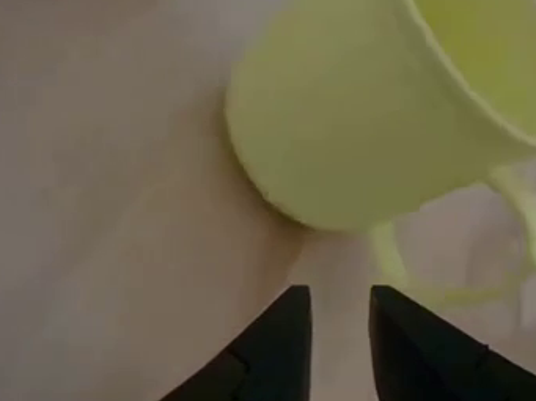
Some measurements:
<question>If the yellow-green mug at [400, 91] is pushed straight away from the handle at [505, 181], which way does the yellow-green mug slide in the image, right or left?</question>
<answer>left</answer>
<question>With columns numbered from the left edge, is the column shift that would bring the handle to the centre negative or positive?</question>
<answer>negative</answer>
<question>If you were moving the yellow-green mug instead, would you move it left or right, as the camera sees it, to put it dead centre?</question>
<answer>left</answer>
